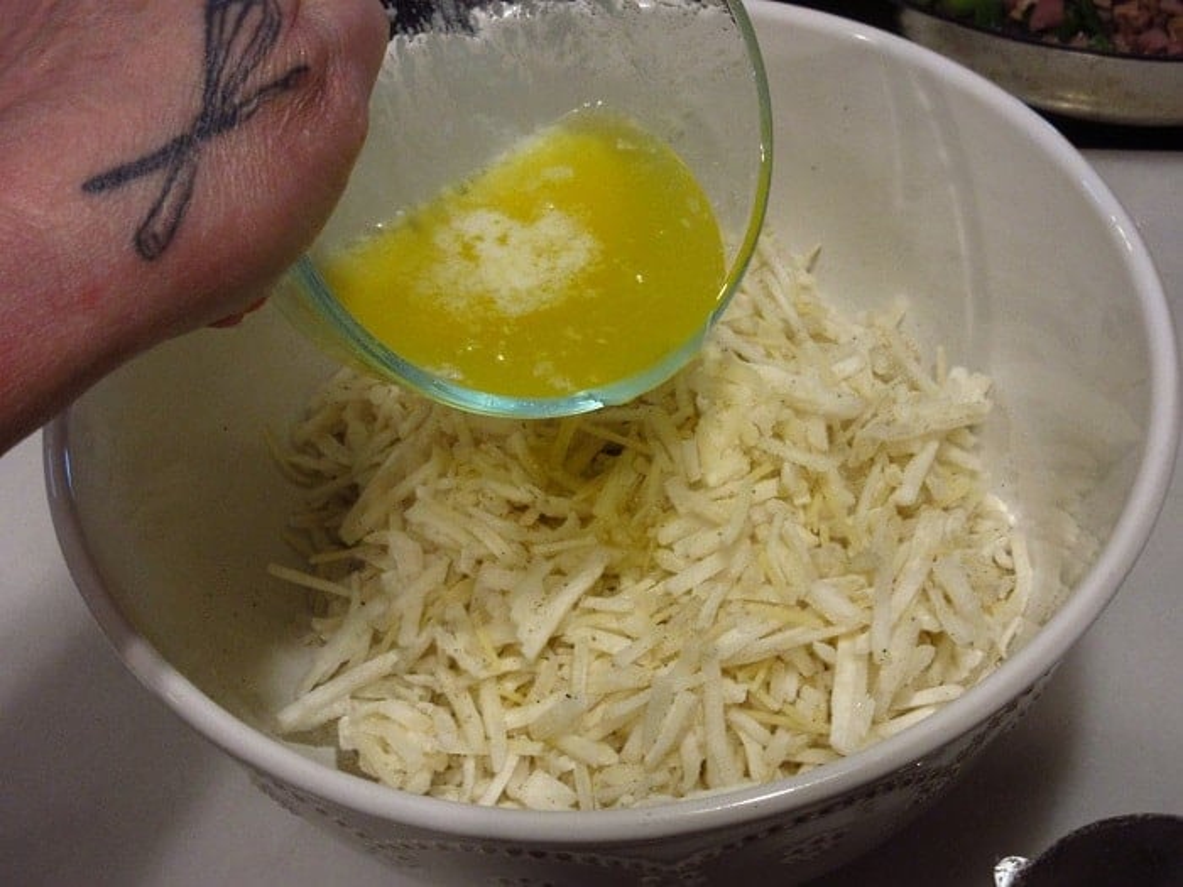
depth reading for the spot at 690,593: 14.3 in.
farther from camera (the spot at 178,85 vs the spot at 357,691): The spot at 357,691.
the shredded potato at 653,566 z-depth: 14.7 in.
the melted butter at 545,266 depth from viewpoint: 13.8 in.
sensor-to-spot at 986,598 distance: 14.3 in.
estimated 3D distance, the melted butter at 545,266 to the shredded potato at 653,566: 2.8 in.
